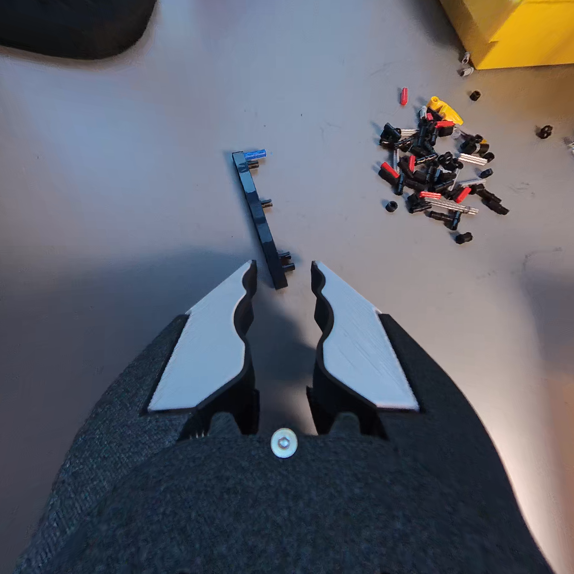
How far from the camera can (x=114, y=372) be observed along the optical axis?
13.3 centimetres

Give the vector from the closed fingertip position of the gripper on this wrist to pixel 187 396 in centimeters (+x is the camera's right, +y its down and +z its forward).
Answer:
(-2.7, 4.4, -8.8)

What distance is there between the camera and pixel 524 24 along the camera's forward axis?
195mm

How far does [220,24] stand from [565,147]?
32.7cm

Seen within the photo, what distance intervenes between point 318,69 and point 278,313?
0.214 meters

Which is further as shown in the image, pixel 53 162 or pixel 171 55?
pixel 171 55

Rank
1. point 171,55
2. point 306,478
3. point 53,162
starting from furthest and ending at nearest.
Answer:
point 171,55 → point 53,162 → point 306,478

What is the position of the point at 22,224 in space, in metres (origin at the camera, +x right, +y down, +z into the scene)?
(-0.161, -0.038, 0.147)

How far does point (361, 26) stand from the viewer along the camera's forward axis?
0.747ft

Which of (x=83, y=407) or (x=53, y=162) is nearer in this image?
(x=83, y=407)

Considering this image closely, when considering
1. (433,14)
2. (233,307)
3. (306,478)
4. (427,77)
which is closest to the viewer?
(306,478)

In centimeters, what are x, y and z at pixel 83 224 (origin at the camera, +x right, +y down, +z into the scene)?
(-12.8, -3.9, 15.1)

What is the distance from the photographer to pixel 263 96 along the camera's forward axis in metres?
0.193

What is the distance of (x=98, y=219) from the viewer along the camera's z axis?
153 mm

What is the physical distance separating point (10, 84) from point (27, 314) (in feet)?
0.550

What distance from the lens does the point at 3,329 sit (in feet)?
0.432

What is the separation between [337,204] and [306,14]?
19.7 cm

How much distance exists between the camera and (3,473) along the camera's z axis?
0.116 meters

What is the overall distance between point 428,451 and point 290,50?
289 millimetres

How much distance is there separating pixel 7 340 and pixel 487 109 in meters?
0.396

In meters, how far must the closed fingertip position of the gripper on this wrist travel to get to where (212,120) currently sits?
0.128

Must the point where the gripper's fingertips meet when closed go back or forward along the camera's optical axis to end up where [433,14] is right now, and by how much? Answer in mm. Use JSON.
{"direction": "forward", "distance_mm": 93}

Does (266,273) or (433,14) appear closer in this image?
(266,273)

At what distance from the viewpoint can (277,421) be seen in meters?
0.137

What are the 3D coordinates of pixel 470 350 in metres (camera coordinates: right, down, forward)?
(0.123, 0.043, 0.161)

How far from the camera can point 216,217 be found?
16.3cm

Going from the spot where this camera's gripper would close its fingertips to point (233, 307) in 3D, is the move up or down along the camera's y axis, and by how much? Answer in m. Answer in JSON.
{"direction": "down", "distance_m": 0.023}
